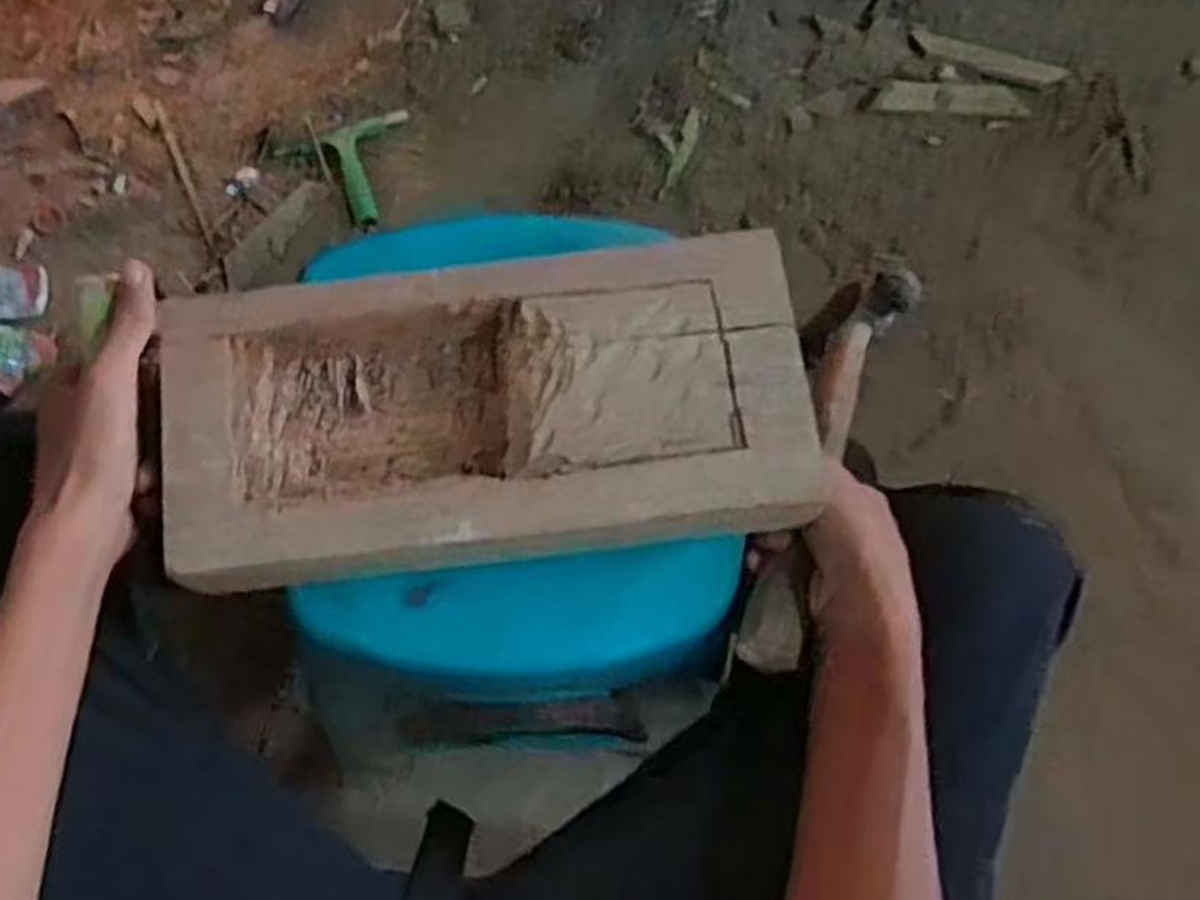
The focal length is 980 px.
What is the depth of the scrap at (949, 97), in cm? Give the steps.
Endpoints: (873, 96), (1026, 103)
Actual size ~ 16.8 cm
Apparent size = sqrt((1026 - 873)**2 + (103 - 96)**2) = 153 px
Depth = focal length * actual size / apparent size = 980 * 16.8 / 153 = 107.6 cm
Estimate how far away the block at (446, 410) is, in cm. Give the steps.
Endpoints: (158, 452), (807, 376)
Actual size ~ 30.2 cm
Apparent size = sqrt((807 - 158)**2 + (452 - 376)**2) = 653 px
Depth = focal length * actual size / apparent size = 980 * 30.2 / 653 = 45.3 cm
